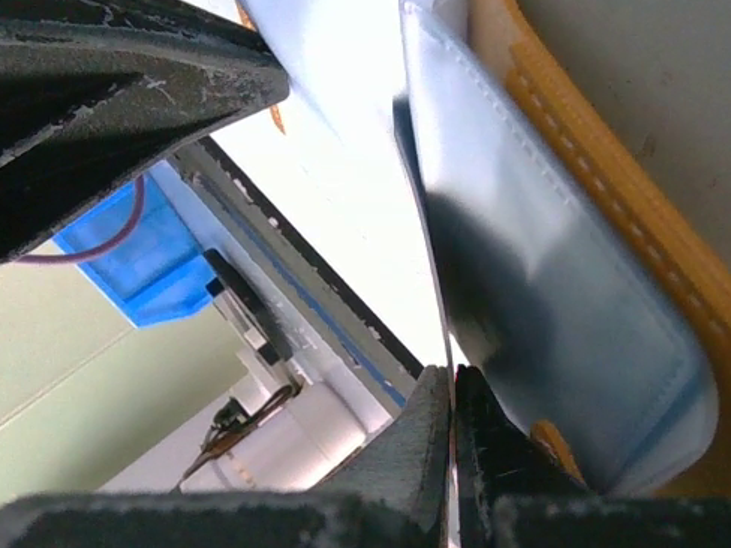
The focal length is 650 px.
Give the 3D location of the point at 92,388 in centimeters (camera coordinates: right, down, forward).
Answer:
(-70.4, 30.2, 178.3)

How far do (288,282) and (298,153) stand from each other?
18.6 centimetres

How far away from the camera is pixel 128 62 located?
131 millimetres

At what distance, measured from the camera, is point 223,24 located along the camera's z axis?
147 millimetres

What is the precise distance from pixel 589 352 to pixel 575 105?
3.2 centimetres

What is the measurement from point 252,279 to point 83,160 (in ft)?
1.31

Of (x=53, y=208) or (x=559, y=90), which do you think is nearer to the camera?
(x=559, y=90)

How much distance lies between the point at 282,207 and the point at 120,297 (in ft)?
1.71

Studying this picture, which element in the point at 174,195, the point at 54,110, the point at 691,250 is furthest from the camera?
the point at 174,195

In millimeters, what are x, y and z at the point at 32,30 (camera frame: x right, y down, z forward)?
(-53, -39, 114)

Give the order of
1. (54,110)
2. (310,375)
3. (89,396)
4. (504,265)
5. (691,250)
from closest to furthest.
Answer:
(691,250) < (504,265) < (54,110) < (310,375) < (89,396)

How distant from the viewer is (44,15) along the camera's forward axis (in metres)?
0.12

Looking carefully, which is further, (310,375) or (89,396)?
(89,396)

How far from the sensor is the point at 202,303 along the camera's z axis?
84.1 centimetres

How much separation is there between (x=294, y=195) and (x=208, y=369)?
1827 millimetres

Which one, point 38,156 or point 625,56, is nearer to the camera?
point 625,56

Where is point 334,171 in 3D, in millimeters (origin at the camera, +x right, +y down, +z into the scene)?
(-7, -27, 175)

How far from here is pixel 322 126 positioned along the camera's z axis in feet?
0.51

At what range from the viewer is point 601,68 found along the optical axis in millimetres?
79

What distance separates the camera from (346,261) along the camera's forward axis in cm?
25.7

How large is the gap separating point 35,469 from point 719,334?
202.9 centimetres

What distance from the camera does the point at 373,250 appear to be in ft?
0.71

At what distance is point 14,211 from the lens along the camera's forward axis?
0.495 ft
